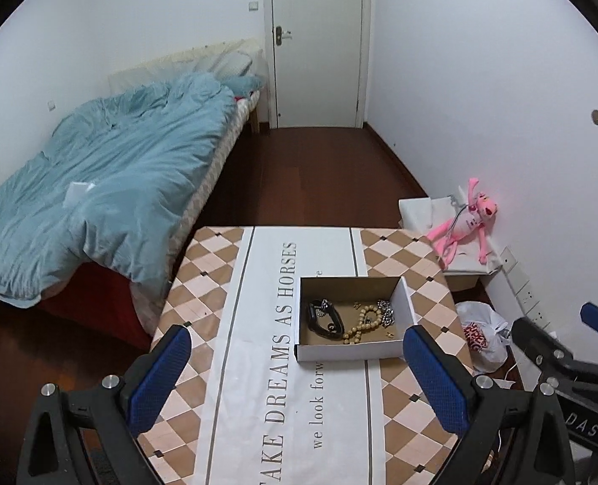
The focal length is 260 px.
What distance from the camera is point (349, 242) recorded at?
56.7 cm

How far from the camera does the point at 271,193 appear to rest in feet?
5.01

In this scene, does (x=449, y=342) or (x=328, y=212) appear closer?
(x=449, y=342)

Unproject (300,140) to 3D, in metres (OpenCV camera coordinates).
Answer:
(0.013, -0.900, 2.150)

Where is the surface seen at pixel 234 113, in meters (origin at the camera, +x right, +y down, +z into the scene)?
(-0.345, -0.697, 1.246)

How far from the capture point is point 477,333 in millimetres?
638

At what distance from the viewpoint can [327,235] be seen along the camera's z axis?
1.913ft

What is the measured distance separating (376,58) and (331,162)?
109.8 cm

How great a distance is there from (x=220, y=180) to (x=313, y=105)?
49.48 inches

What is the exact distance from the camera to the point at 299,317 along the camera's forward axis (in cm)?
35.6

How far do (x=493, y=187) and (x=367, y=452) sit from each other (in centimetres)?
99.9

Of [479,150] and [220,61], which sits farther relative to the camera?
[220,61]

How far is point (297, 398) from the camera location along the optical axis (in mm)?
329

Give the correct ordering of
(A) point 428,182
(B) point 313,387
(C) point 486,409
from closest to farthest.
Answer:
(C) point 486,409
(B) point 313,387
(A) point 428,182

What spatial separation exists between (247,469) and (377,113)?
2.42 metres

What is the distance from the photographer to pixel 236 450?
0.871 ft

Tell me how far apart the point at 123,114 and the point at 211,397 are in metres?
1.97

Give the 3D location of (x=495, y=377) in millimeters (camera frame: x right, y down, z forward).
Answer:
(727, 488, 648)

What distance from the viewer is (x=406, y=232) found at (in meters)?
0.59

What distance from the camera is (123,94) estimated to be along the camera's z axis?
1414 mm

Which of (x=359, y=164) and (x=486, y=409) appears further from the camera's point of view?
(x=359, y=164)

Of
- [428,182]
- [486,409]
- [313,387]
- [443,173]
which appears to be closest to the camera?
[486,409]

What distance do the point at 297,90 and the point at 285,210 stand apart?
4.706 ft
